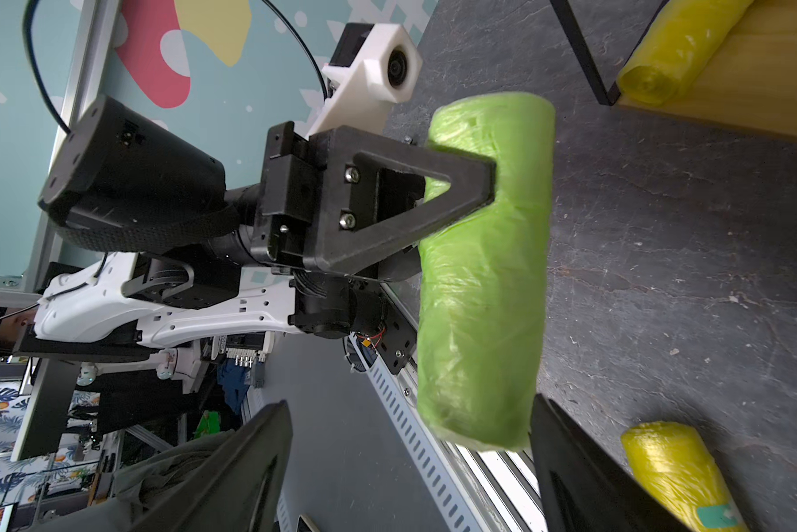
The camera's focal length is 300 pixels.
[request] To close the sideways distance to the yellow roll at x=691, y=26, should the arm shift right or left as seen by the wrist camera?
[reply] right
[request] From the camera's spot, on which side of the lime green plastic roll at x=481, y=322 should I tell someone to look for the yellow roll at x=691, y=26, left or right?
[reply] right
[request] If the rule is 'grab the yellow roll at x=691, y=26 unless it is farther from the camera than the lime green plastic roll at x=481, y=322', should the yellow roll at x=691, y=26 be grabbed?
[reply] no
